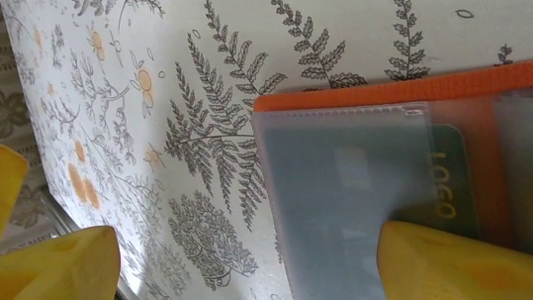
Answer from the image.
> If this photo were placed immediately to the left of another photo, would the holder at pixel (350, 175) be closer to the join than to this photo's outer edge?
1: no
2: yes
2
> Which image half, left or right, should the arm drop a lid in so it is on the other side from the greenish card at pixel (446, 186)?
1: right
2: left
2
